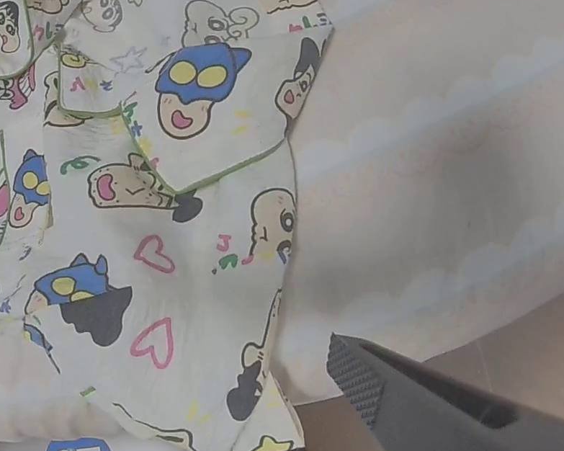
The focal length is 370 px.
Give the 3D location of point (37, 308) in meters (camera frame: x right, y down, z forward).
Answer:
(-0.114, 0.045, 0.155)

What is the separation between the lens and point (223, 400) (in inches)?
6.46

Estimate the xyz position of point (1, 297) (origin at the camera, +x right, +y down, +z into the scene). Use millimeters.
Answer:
(-154, 48, 172)

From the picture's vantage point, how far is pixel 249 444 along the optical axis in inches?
6.77

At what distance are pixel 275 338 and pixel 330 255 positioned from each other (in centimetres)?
4.6

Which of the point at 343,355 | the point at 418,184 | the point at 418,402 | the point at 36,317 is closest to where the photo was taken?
the point at 418,402

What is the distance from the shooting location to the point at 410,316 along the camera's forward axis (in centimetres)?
18.2

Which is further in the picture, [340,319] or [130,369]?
[340,319]

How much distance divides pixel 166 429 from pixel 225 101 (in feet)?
0.509

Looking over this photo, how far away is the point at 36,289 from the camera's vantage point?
158 millimetres

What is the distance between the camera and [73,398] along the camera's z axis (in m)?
0.187

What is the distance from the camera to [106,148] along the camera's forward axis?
0.181 meters

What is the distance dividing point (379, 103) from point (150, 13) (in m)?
0.141

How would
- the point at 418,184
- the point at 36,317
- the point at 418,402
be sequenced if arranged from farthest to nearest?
1. the point at 418,184
2. the point at 36,317
3. the point at 418,402

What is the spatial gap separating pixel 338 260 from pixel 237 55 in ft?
0.354

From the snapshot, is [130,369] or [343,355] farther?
[130,369]

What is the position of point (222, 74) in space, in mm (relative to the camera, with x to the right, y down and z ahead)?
(-26, -72, 169)

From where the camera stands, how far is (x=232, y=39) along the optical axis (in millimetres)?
189

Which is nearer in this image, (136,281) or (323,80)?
(136,281)

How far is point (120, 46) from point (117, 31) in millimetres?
13

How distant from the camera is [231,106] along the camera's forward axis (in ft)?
0.565

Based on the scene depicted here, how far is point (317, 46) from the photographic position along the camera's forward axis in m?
0.191

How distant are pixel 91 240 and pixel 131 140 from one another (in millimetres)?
59
